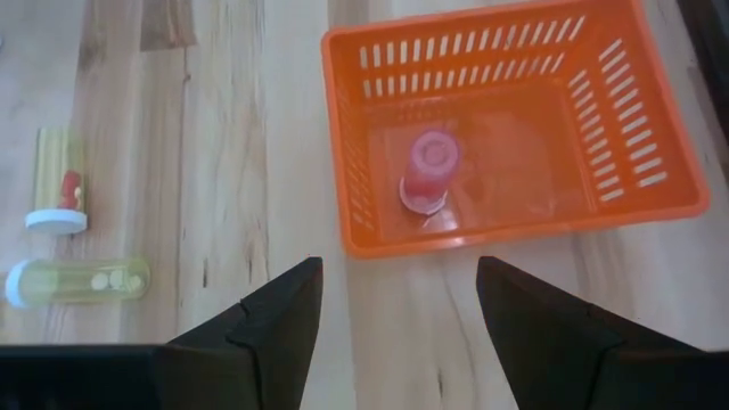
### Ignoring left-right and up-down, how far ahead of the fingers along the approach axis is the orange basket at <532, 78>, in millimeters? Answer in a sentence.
Measured along the approach axis, the fingertips are short of the orange basket at <532, 78> by 139 millimeters.

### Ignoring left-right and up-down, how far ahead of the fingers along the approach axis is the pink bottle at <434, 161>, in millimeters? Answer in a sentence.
Measured along the approach axis, the fingertips are short of the pink bottle at <434, 161> by 57 millimeters.

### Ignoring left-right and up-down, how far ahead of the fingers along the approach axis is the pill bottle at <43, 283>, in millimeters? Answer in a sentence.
Measured along the approach axis, the fingertips are short of the pill bottle at <43, 283> by 76 millimeters.

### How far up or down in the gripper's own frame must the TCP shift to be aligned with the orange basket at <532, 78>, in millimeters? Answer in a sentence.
In the gripper's own frame, the vertical correction needed to align with the orange basket at <532, 78> is 50 millimeters up.

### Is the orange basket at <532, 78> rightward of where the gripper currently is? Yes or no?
Yes.

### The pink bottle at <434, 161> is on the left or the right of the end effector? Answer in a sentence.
To grasp the pink bottle at <434, 161>, the jaws have to slide right.

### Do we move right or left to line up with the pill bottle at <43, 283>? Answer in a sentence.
From the hand's current position, the pill bottle at <43, 283> is to the left.

